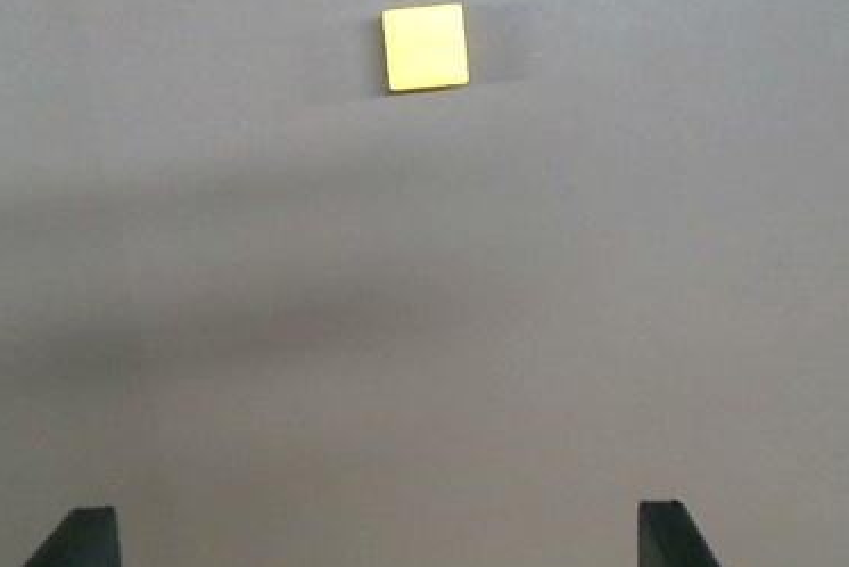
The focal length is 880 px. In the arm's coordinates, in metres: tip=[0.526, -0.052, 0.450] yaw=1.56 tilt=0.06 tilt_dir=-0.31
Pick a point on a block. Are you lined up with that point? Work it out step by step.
Block: at (426, 48)
Spot straight below the gripper: (427, 169)
Offset right in the picture ≈ 0.002 m
Offset up in the picture ≈ 0.083 m
Picture right, in the arm's axes = (cos(yaw), sin(yaw)) = (cos(1.56), sin(1.56)) = (0.011, 1.000)
Picture up, in the arm's axes = (-sin(yaw), cos(yaw)) = (-1.000, 0.011)
Move = offset right * picture right + offset up * picture up = 0.002 * (0.011, 1.000) + 0.083 * (-1.000, 0.011) = (-0.083, 0.003) m
Goal = tip + move = (0.526, -0.052) + (-0.083, 0.003) = (0.443, -0.049) m
Distance to move = sqrt((-0.083)^2 + 0.003^2) = 0.083 m
Lined up (within 0.02 m)? 0.083 >= 0.02, so no
